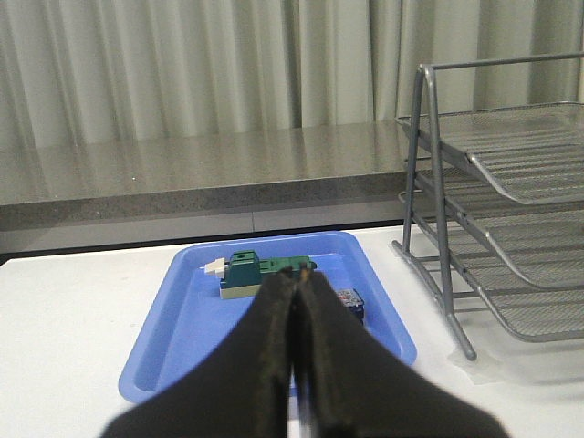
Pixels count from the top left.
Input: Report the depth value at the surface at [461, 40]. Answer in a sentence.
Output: The distance between the lens and the surface at [461, 40] is 122.1 cm.
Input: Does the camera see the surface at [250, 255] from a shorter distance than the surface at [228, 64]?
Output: yep
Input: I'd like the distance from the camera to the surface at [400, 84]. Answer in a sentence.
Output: From the look of it, the surface at [400, 84] is 123.9 cm from the camera.
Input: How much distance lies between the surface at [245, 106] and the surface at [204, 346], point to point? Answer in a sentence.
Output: The Euclidean distance from the surface at [245, 106] to the surface at [204, 346] measures 87.0 cm.
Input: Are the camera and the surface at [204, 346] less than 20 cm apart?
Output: nope
